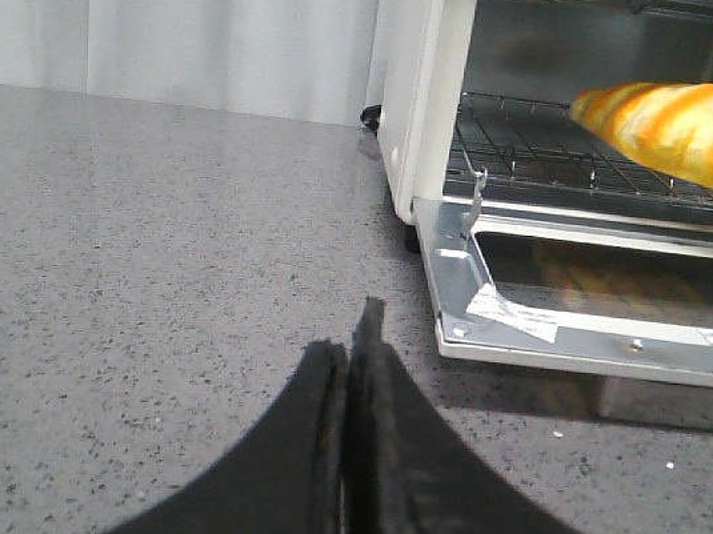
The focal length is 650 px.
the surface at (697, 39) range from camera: 57.7 cm
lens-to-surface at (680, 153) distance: 36.8 cm
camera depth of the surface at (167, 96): 74.5 cm
